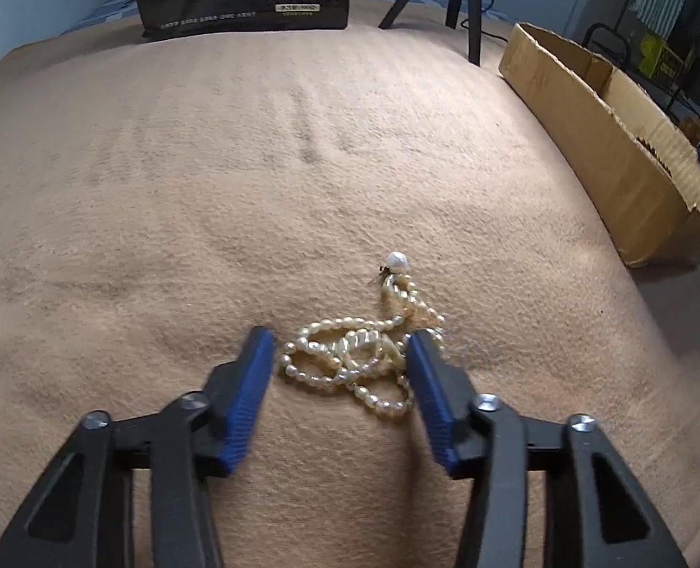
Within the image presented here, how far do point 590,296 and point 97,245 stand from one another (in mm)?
253

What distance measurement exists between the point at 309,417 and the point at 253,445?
22mm

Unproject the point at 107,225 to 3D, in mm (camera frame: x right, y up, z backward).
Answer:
(-120, 26, -136)

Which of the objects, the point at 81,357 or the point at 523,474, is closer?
the point at 523,474

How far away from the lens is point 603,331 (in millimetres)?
143

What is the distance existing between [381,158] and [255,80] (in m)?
0.123

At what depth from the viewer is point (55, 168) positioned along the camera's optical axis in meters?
0.149

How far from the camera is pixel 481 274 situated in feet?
0.491

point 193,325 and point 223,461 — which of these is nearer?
point 223,461

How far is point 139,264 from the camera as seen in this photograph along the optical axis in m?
0.129

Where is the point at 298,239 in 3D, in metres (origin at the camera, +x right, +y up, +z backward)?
(-0.022, 0.019, -0.147)

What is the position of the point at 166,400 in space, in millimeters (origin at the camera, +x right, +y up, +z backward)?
(-65, -44, -106)

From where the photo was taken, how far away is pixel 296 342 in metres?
0.122

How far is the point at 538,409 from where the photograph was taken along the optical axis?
0.120 meters

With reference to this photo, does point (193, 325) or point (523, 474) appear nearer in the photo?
point (523, 474)

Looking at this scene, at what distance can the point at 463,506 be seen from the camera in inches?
3.93

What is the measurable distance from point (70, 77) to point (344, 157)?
0.312 meters

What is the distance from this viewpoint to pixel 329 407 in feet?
0.375

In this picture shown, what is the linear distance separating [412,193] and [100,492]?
0.174 m

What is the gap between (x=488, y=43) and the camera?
34.7 centimetres

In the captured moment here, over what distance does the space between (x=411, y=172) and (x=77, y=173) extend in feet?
0.661

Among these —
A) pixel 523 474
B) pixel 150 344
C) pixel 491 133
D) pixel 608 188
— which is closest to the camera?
pixel 523 474

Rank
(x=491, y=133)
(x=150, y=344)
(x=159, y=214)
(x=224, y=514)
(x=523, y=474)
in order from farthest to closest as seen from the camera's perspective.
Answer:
(x=491, y=133) → (x=159, y=214) → (x=150, y=344) → (x=224, y=514) → (x=523, y=474)
